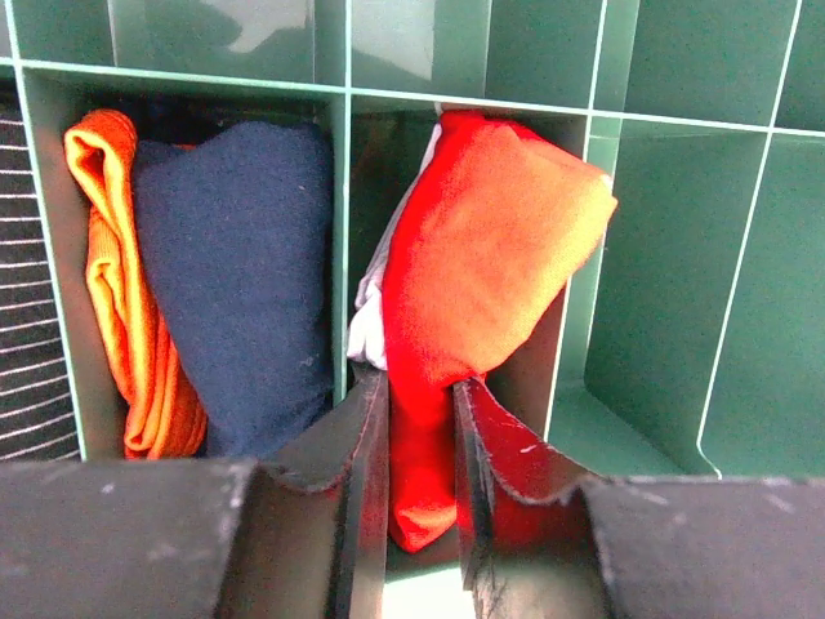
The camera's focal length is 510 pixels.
Q1. Let me know the depth of the underwear @ (x=477, y=258).
A1. 117mm.

Q2. Is the target, the orange garment @ (x=117, y=258), left or right of where the fingers are?
A2. Left.

Q3. Give the distance from the end effector fingertips to the navy garment @ (x=239, y=258).
A3. 63mm.

Q4. Estimate how far the underwear @ (x=477, y=258) sits to the left or right of the gripper tips.
A4. 13mm to the right.

